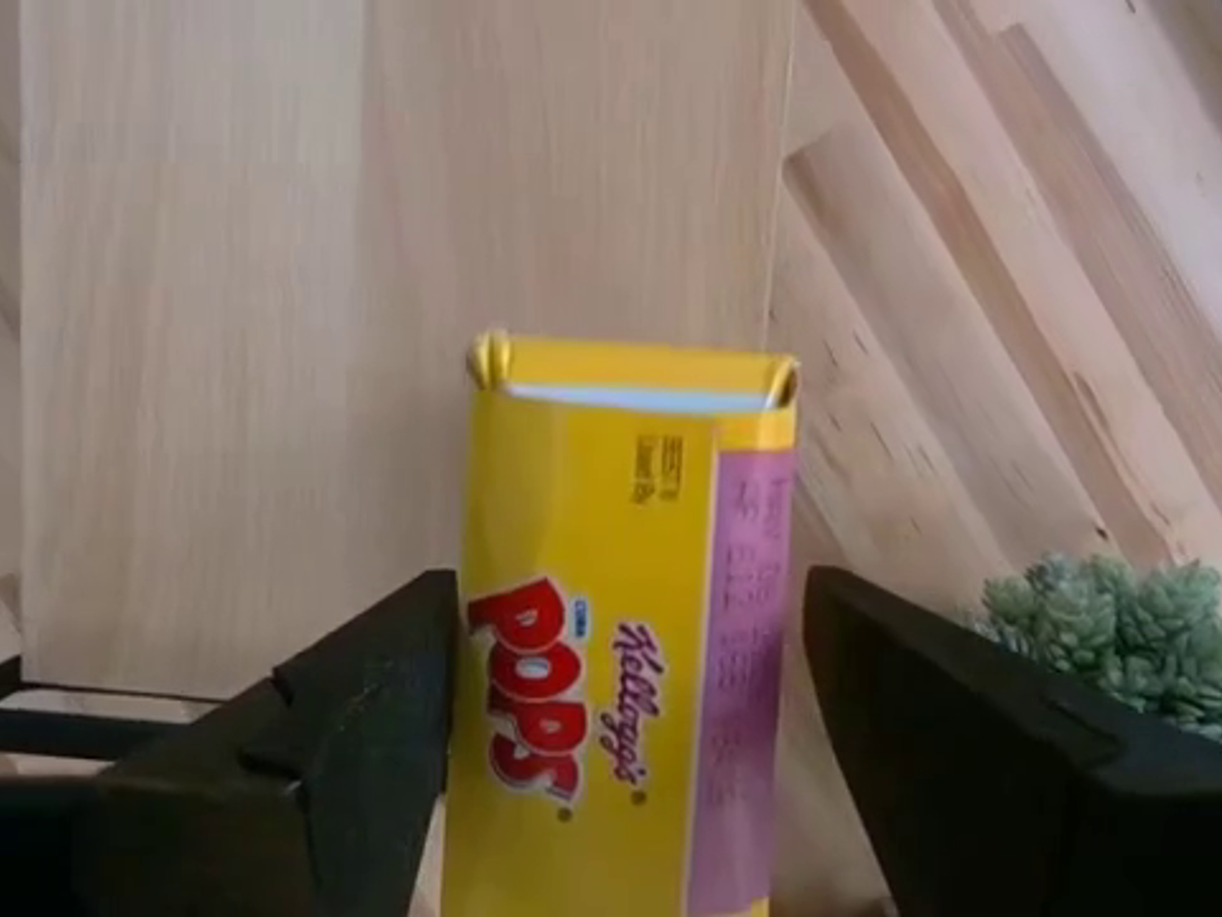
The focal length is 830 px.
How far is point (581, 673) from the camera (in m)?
0.090
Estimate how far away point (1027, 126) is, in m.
0.341
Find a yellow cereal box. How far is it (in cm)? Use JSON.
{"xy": [630, 457], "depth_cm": 8.7}
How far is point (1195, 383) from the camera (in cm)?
35.0
